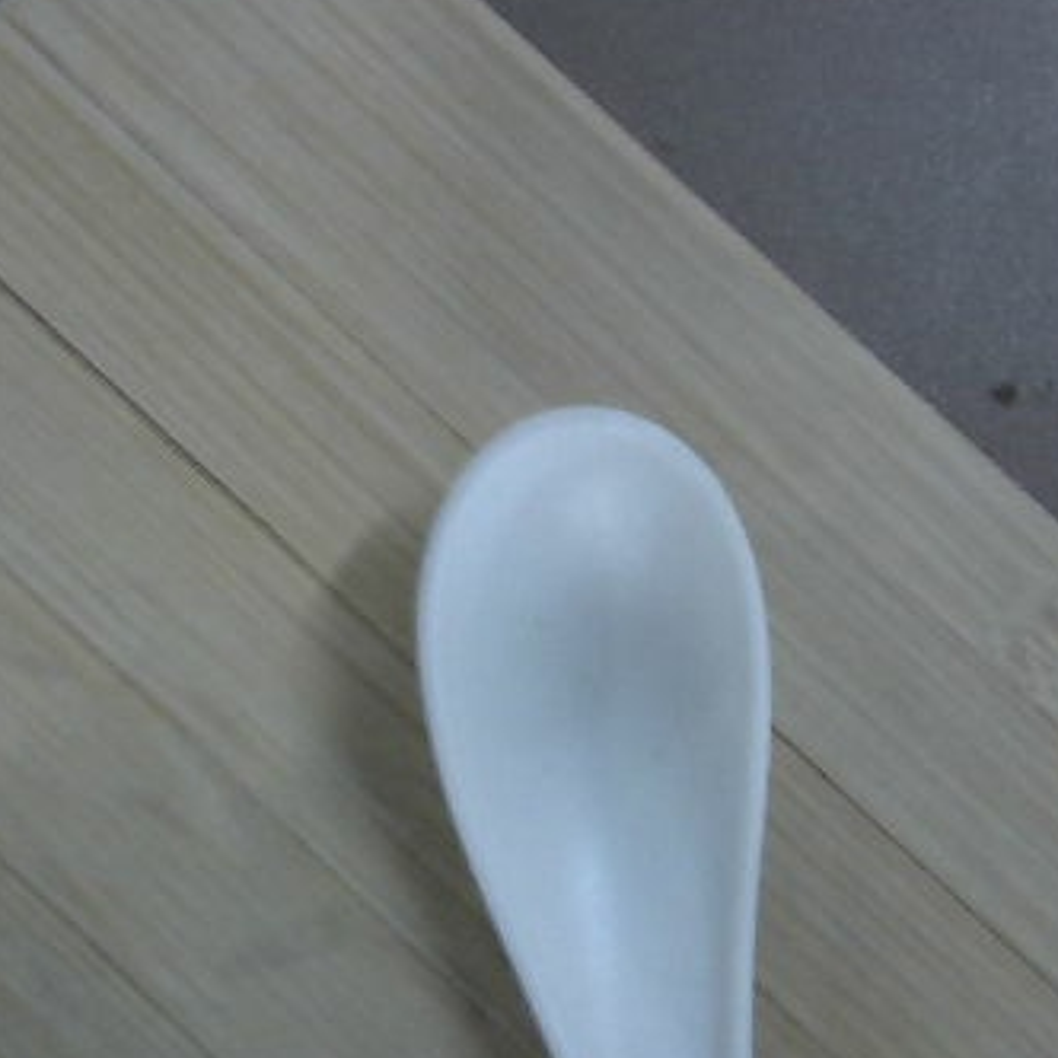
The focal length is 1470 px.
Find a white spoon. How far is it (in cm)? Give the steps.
Position in the image: (594, 623)
Edge pixels: (457, 817), (763, 817)
Apparent size = 763 - 457 = 306 px
Actual size ≈ 3.2 cm
Distance from the camera = focal length * actual size / apparent size = 1470 * 3.2 / 306 = 15.4 cm
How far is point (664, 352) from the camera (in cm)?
17.1
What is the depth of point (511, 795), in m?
0.149
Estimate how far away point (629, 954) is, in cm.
15.0
